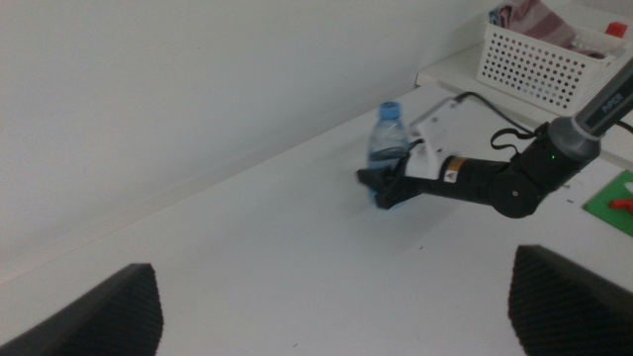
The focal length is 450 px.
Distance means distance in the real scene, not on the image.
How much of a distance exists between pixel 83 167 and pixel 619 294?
639 mm

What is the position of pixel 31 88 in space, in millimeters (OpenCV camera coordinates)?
(-329, -104, 510)

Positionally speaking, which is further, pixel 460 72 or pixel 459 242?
pixel 460 72

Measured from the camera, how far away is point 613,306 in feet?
0.27

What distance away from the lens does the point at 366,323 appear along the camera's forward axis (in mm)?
535

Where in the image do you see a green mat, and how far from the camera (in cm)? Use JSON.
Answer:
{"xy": [601, 203], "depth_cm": 70.2}

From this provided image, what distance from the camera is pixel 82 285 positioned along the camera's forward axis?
561 mm

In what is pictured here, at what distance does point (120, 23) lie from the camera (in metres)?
0.54

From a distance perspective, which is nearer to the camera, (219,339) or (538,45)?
(219,339)

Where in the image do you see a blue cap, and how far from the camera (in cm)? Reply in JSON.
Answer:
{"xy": [390, 111], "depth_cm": 64.3}

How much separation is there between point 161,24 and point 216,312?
37.3cm

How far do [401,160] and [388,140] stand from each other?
0.04 m

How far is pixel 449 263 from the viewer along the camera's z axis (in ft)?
2.00

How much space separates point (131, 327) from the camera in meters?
0.10

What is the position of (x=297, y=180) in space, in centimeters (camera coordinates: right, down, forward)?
(-3.9, 0.0, 72.3)

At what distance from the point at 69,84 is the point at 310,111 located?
0.44 m

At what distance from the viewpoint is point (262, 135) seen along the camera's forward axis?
815mm

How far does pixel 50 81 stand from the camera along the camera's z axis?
0.52 metres

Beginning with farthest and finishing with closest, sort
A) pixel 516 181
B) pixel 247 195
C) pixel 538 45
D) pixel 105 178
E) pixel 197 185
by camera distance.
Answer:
1. pixel 538 45
2. pixel 197 185
3. pixel 247 195
4. pixel 105 178
5. pixel 516 181
